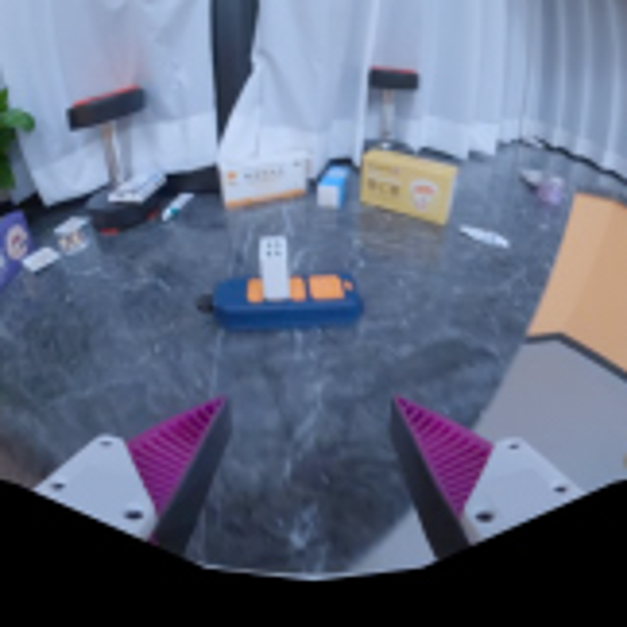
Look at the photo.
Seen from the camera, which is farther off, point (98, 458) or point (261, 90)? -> point (261, 90)
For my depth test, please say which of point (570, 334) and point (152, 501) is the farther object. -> point (570, 334)
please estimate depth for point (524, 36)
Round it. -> approx. 0.89 metres
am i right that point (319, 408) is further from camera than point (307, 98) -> no
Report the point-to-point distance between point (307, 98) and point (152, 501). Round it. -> approx. 0.69 metres
